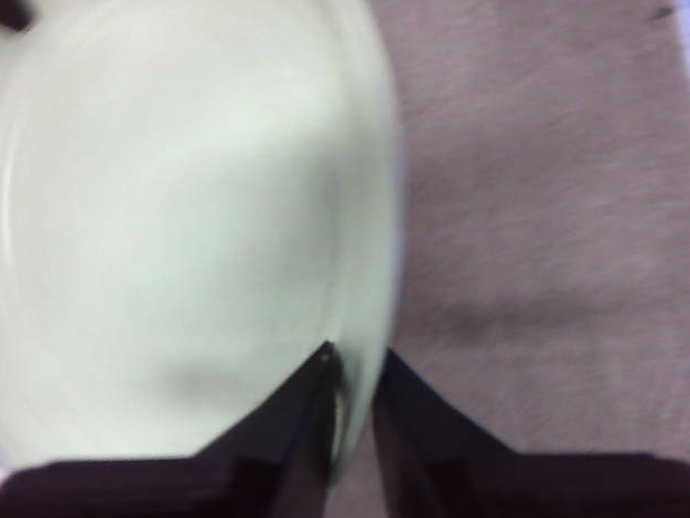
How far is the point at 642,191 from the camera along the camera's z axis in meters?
0.236

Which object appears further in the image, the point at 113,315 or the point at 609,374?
the point at 609,374

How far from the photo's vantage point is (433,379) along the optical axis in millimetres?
306

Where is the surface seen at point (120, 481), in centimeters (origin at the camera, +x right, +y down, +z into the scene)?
(-2.4, 2.4, 5.5)

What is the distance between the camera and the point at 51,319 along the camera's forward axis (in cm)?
18.3

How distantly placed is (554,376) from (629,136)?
0.409 feet

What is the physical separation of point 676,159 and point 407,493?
0.701ft

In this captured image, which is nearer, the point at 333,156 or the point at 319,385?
the point at 319,385

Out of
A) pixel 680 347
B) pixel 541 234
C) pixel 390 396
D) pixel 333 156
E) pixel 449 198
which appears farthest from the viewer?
pixel 449 198

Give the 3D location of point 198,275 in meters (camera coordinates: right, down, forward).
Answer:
(-0.047, 0.005, 0.162)

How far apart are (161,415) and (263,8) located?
0.136m

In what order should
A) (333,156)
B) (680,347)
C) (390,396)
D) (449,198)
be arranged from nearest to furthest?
(390,396) < (333,156) < (680,347) < (449,198)

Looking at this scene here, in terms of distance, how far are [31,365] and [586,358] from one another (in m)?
0.246

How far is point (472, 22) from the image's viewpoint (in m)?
0.279

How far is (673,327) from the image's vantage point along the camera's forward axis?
23.3 cm

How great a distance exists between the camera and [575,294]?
0.841 ft

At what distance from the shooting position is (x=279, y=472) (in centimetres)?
7.5

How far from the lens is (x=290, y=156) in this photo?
0.152m

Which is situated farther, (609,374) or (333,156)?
(609,374)

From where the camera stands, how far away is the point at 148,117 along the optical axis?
159 mm

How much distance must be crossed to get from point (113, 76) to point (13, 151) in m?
0.047

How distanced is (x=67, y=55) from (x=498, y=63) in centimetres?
20.7

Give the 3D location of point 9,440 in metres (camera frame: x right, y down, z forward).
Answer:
(-0.125, 0.067, 0.190)
